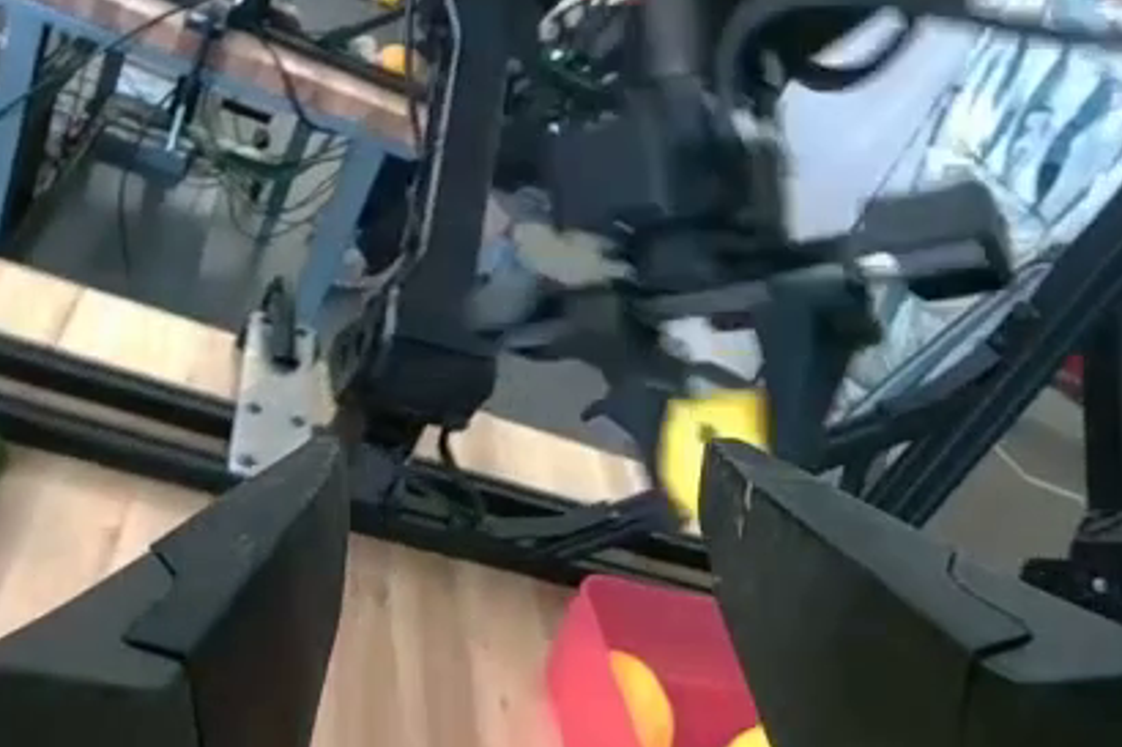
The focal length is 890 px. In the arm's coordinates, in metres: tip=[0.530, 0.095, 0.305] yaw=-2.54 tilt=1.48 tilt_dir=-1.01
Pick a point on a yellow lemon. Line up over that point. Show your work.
Yellow lemon: at (641, 688)
Where the gripper would land: below the image
Offset right in the image ≈ 0.214 m
Offset up in the image ≈ 0.271 m
Image right, in the arm's axes = (cos(yaw), sin(yaw)) = (cos(-2.54), sin(-2.54)) = (-0.824, -0.566)
Image up, in the arm's axes = (-sin(yaw), cos(yaw)) = (0.566, -0.824)
Move = offset right * image right + offset up * image up = 0.214 * (-0.824, -0.566) + 0.271 * (0.566, -0.824) = (-0.023, -0.344) m
Goal = tip + move = (0.530, 0.095) + (-0.023, -0.344) = (0.507, -0.249) m
Distance to move = sqrt((-0.023)^2 + (-0.344)^2) = 0.345 m
Lined up already (within 0.02 m)? 0.345 >= 0.02, so no
